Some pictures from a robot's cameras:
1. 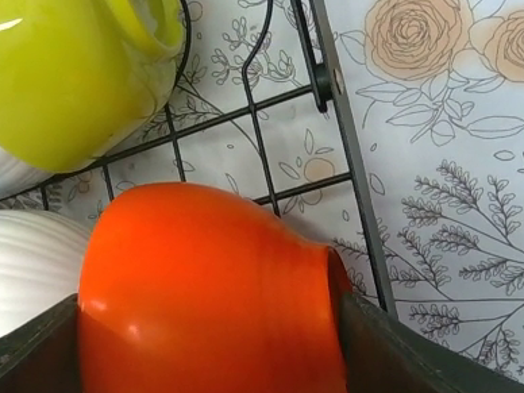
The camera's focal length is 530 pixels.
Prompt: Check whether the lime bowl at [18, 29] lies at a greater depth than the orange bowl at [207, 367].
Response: yes

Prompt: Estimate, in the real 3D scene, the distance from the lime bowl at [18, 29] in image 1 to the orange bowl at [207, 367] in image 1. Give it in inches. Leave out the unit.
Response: 4.2

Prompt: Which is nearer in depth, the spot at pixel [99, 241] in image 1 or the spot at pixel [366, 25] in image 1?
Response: spot at pixel [99, 241] in image 1

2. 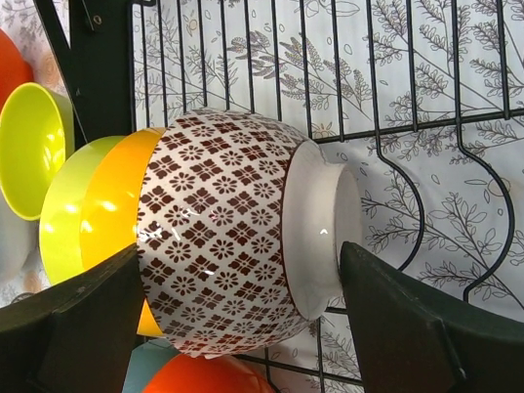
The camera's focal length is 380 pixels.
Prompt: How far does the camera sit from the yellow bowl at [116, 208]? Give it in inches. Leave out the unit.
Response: 6.1

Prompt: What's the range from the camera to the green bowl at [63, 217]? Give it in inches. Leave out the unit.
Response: 6.8

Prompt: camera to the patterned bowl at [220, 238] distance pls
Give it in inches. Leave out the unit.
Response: 5.1

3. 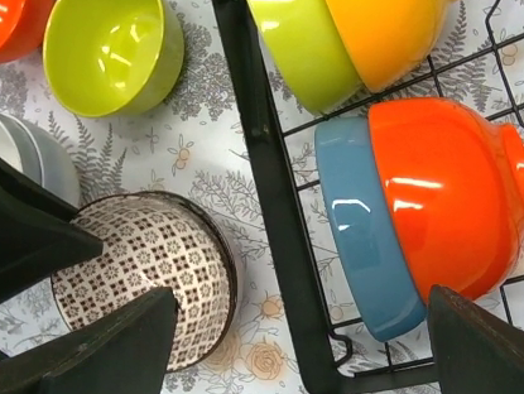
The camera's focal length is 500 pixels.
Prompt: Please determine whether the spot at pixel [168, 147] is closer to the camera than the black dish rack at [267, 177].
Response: no

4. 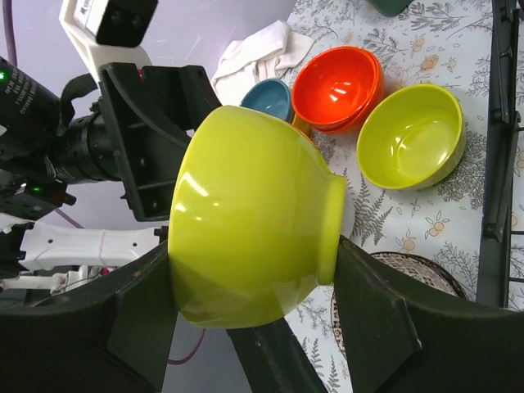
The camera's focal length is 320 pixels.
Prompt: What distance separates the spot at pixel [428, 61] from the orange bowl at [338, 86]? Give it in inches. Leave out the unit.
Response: 4.3

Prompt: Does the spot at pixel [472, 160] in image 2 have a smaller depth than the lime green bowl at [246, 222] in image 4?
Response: no

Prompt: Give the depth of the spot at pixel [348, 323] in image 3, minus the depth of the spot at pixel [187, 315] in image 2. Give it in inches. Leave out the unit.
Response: 6.3

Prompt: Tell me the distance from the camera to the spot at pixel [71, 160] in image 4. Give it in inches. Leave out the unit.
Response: 9.9

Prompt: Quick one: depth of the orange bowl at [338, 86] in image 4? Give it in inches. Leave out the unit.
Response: 16.9

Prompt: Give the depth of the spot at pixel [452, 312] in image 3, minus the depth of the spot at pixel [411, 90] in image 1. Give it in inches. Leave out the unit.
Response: -3.9

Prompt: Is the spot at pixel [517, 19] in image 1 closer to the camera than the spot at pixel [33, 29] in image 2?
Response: yes

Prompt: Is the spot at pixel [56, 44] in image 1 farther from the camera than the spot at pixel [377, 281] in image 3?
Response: no

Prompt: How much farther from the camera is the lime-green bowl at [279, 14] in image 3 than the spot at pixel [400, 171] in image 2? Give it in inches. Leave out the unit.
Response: 1.4

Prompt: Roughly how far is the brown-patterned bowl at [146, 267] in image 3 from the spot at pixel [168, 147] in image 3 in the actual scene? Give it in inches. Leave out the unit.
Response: 5.2

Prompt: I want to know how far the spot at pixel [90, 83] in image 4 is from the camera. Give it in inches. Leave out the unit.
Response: 8.7

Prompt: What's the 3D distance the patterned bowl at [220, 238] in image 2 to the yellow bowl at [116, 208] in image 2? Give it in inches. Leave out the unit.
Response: 2.1

